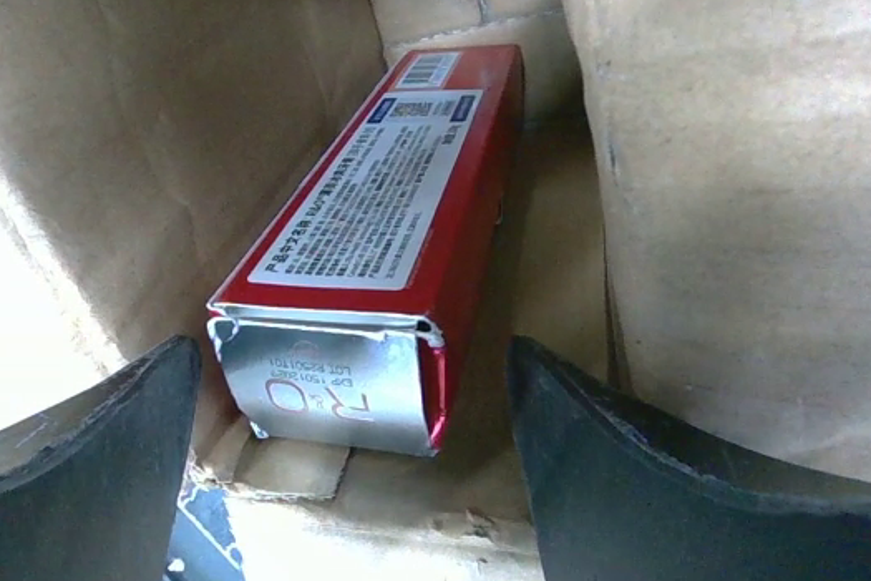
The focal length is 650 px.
The gap from the gripper tips to the red packet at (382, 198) is around 4.4 centimetres.
